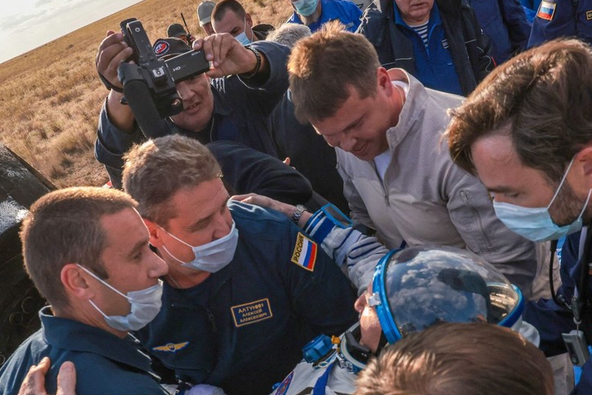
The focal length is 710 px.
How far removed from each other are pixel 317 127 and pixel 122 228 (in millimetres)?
1288

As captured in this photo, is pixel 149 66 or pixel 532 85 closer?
pixel 532 85

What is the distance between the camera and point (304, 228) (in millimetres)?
3315

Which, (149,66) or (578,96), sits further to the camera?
(149,66)

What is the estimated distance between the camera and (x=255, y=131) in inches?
197

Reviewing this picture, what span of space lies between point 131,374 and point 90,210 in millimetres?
611

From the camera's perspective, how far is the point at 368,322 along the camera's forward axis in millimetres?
2249

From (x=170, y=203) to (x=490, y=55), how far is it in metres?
4.47

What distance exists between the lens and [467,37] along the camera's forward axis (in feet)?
20.2

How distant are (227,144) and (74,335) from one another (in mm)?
2010

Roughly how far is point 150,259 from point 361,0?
7538mm

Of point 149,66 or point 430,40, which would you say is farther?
point 430,40

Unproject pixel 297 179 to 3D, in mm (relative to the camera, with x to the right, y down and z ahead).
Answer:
(-5, -94, 3847)

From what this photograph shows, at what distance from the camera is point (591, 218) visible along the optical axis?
229cm

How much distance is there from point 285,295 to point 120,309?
0.86 m

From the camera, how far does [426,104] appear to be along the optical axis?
3.49 m

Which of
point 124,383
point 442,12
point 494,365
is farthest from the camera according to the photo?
point 442,12

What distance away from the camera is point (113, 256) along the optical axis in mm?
2439

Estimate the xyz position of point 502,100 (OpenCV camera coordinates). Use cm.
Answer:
(59, -28, 223)

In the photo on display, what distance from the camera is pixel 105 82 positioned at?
4678 millimetres

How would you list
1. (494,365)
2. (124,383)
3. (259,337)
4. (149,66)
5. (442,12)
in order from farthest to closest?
(442,12) > (149,66) > (259,337) > (124,383) > (494,365)

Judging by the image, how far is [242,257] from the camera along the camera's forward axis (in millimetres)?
3095

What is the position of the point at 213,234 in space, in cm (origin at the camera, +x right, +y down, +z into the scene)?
(-36, 16, 298)
